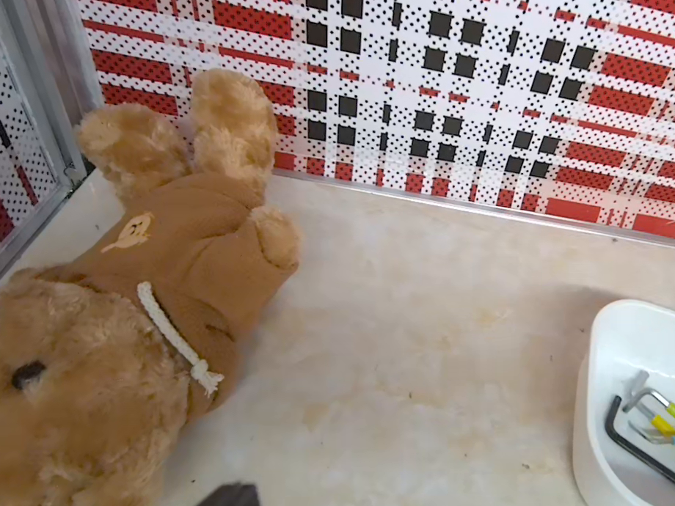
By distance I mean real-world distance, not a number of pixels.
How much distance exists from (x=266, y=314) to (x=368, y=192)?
17.4 cm

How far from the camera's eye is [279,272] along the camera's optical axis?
331mm

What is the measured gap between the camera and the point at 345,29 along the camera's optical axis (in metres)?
0.470

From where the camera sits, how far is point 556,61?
440 millimetres

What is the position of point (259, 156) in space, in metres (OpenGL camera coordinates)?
(-0.055, 0.071, -0.415)

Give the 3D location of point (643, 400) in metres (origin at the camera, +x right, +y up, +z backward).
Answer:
(0.263, -0.123, -0.381)

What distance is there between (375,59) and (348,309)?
22.7 cm

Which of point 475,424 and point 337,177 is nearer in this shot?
point 475,424

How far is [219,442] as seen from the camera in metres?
0.374

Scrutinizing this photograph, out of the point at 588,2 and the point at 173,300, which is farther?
the point at 588,2

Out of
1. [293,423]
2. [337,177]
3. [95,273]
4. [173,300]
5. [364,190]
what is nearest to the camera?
[173,300]

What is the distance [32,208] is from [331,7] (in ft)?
1.123

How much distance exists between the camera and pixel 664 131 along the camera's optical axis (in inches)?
18.24

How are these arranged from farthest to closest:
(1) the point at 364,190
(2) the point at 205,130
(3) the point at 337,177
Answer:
(3) the point at 337,177, (1) the point at 364,190, (2) the point at 205,130

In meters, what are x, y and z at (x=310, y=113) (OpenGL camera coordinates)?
(-0.023, 0.139, -0.546)

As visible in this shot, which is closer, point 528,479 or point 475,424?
point 528,479

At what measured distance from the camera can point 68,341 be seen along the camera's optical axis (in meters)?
0.307

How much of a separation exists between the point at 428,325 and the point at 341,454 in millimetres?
125

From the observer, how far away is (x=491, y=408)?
0.384m

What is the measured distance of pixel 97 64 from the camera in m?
0.554

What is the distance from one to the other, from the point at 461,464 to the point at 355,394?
9.3 centimetres

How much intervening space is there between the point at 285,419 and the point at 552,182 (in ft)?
1.238

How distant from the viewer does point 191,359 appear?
33.2cm
